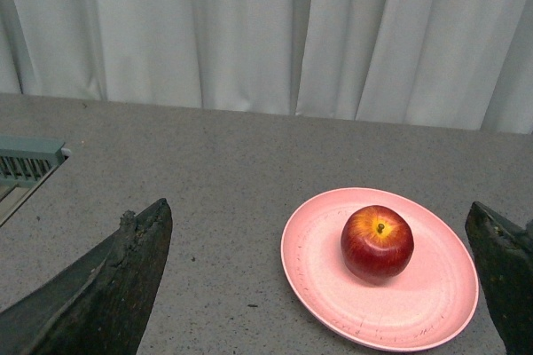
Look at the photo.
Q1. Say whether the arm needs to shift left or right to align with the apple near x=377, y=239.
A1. right

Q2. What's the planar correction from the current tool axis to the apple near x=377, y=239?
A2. right by 9.0cm, then down by 20.7cm

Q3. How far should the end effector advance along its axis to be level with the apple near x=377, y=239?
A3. about 19.9cm

